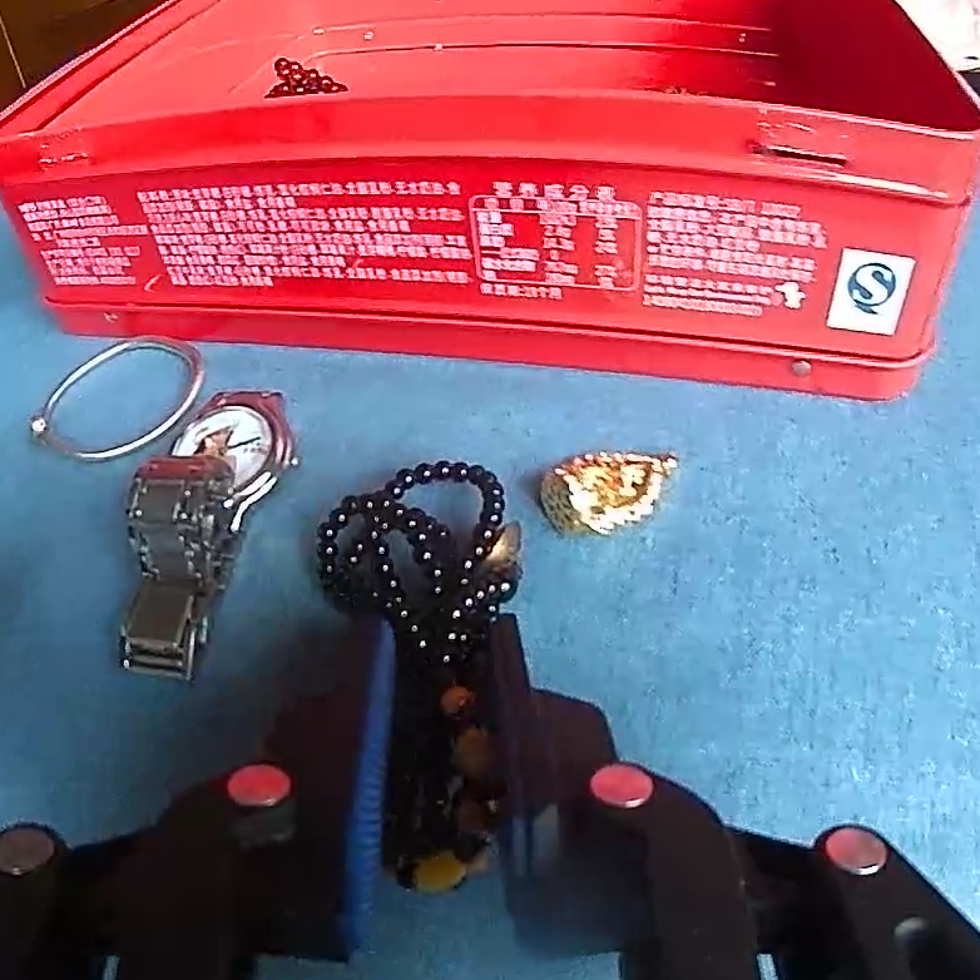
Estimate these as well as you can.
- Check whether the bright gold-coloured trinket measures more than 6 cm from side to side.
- no
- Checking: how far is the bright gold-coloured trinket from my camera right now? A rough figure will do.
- ~15 cm
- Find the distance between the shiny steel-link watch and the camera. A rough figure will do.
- ~14 cm
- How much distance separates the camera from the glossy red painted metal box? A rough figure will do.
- ~15 cm
